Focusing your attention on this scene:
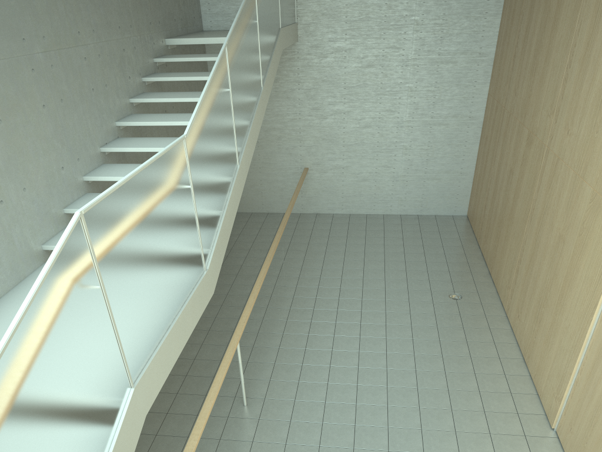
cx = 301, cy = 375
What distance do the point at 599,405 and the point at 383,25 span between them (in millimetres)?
7025

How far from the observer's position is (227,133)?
450cm

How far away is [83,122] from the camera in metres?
4.94

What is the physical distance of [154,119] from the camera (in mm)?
5582

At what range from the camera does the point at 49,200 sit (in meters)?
4.47

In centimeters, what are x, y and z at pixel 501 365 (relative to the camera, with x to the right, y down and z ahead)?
(227, -12, 567)

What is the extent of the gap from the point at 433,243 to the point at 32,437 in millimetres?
7659

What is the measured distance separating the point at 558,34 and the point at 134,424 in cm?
575

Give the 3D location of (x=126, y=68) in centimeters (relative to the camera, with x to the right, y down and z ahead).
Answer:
(-200, -351, 572)

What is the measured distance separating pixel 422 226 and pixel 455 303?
2.86 meters

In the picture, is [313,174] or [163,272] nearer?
[163,272]

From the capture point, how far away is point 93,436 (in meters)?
2.47

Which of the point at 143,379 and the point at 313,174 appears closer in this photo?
the point at 143,379

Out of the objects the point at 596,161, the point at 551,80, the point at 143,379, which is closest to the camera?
the point at 143,379

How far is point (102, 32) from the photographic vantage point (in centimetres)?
519

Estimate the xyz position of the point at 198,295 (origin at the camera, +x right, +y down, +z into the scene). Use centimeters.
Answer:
(-79, -62, 387)

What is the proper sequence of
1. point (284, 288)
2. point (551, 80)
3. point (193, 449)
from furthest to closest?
point (284, 288)
point (551, 80)
point (193, 449)

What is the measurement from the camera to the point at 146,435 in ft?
16.2

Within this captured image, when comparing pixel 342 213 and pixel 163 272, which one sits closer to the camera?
pixel 163 272

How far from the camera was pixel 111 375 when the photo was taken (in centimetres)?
262

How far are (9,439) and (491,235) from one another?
7.27 meters

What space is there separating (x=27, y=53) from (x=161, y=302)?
2691mm

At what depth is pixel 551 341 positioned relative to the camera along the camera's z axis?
16.2 feet
